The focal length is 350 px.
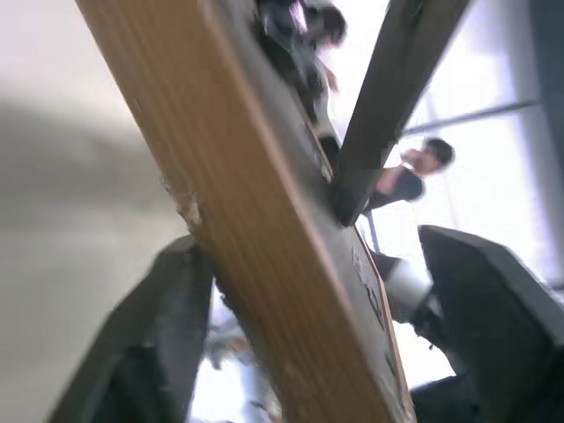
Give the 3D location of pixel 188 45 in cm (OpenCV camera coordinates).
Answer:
(-1.9, -3.3, 6.8)

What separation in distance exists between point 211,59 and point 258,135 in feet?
0.058

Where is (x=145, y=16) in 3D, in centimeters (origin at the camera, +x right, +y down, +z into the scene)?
(-2.7, -3.9, 6.8)

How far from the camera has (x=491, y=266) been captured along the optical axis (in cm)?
7.1

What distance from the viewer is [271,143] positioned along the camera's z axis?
68mm

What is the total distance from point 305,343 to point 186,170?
0.043 m

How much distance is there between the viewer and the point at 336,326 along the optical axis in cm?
6.9

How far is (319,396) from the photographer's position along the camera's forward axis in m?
0.070

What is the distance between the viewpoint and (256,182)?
6.9 centimetres

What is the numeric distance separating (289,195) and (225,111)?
2.1 centimetres

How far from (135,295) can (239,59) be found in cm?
5.2

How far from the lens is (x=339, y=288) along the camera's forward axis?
2.71 inches

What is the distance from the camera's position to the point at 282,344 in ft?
0.239

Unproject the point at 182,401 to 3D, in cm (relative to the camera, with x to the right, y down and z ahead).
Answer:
(-2.0, 3.7, 6.8)

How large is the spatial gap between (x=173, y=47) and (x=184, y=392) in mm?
69

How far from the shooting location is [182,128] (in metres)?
0.070

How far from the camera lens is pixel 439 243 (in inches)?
3.55
